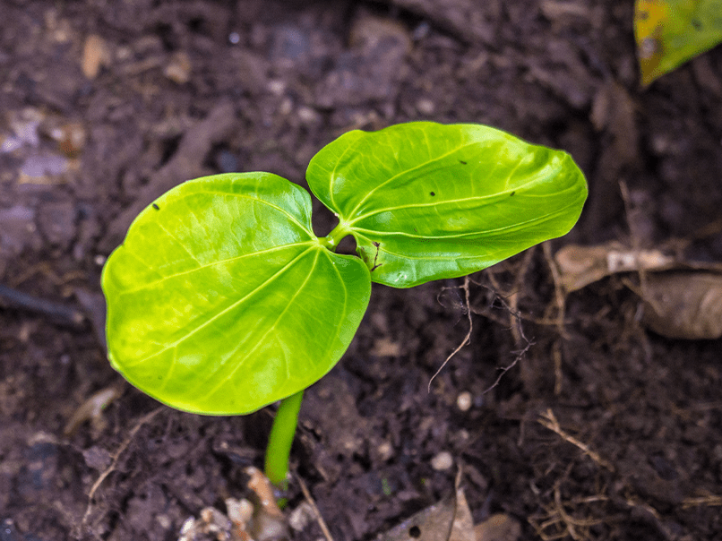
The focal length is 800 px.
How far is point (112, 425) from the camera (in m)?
0.17
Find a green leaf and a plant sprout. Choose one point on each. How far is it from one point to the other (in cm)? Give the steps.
Green leaf: at (442, 197), depth ≈ 13.7 cm
Plant sprout: at (291, 286), depth ≈ 13.3 cm
Difference in the image plane ≈ 3.0 cm
Depth difference = 13.7 - 13.3 = 0.4 cm
Distance = sqrt(difference in the image plane^2 + depth difference^2) = sqrt(3.0^2 + 0.4^2) = 3.0 cm
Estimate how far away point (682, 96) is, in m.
0.21
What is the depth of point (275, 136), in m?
0.21
